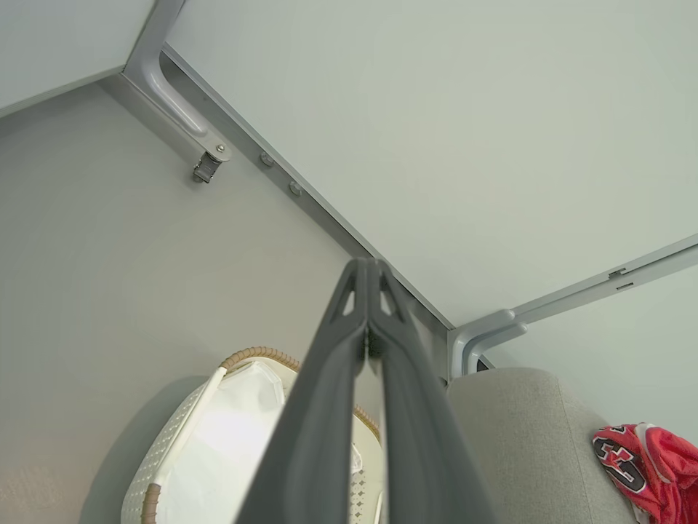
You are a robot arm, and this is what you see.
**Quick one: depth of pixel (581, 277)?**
That's 825 millimeters.

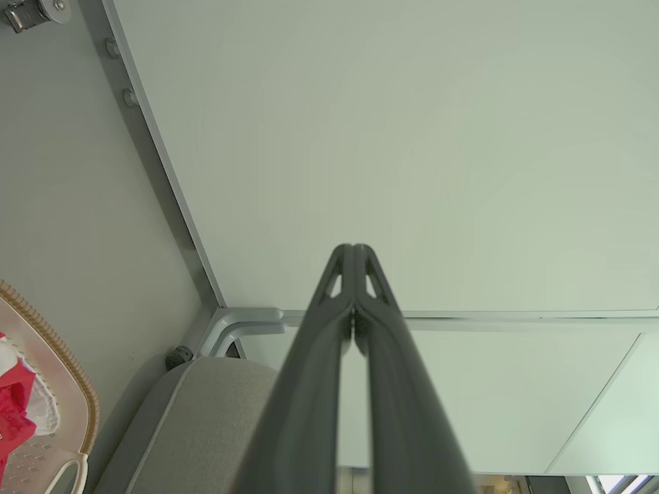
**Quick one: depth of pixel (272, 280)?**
That's 924 millimeters.

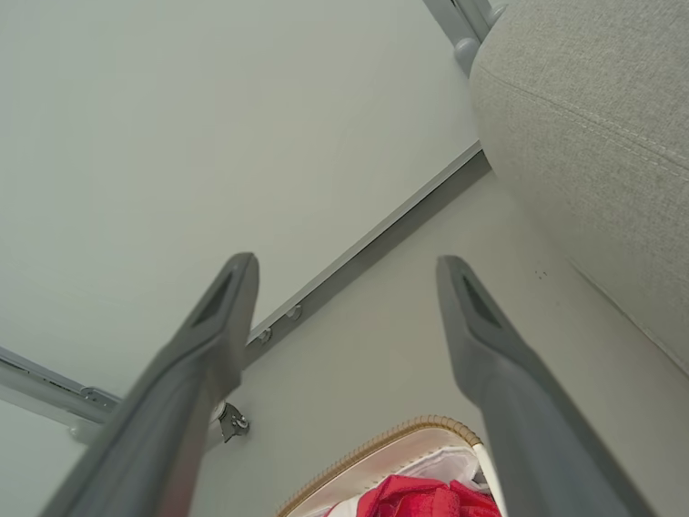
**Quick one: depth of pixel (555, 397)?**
That's 71 millimeters.

